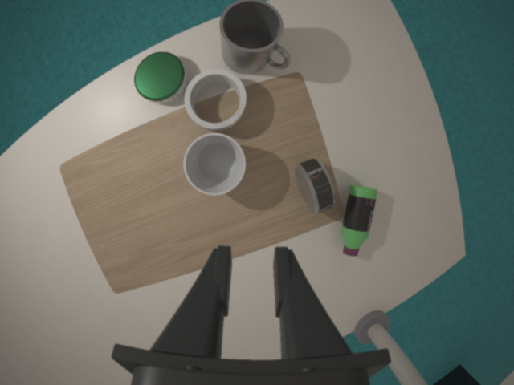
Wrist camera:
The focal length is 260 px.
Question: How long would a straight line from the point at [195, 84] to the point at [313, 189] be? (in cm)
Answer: 23.5

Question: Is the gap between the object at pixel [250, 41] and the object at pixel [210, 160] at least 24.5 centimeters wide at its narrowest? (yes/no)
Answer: No

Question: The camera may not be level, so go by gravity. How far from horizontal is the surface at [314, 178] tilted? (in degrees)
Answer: 28

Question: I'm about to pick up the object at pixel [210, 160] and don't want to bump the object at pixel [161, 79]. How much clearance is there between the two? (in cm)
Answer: 8.8

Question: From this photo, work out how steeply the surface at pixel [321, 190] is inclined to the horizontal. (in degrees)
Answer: 1

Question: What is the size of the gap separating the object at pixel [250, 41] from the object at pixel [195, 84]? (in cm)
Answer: 1.7

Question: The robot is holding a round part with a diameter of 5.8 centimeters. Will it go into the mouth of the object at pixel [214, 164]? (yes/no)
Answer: Yes

